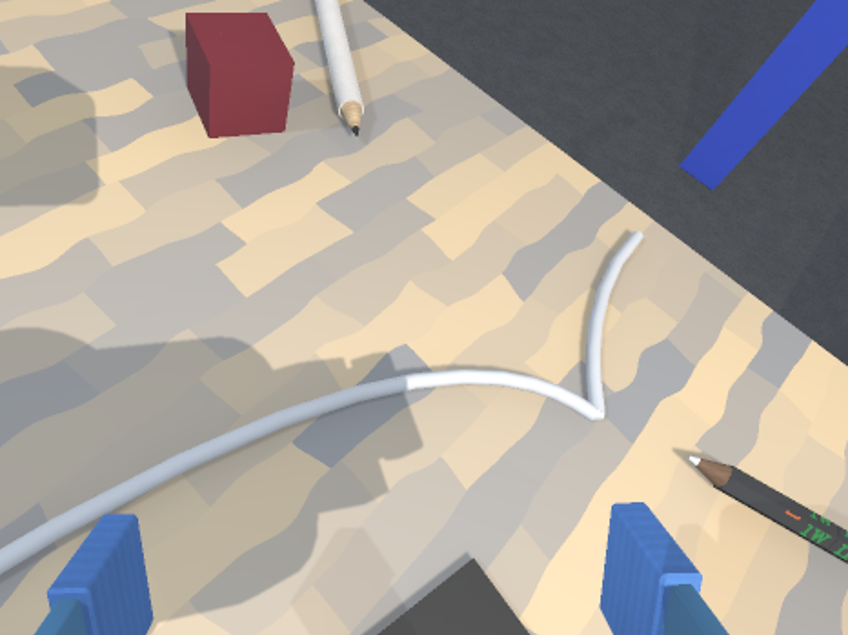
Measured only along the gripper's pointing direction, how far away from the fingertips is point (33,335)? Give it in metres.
0.077 metres or so.
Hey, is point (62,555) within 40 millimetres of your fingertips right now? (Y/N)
N
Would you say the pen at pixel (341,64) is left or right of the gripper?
Should be left.
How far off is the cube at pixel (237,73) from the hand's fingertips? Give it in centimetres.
About 17.9 centimetres.
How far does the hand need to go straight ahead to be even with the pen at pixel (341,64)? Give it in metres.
About 0.196 metres along the axis.
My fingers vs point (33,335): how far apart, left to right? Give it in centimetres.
9.6 centimetres to the left to line up with point (33,335).
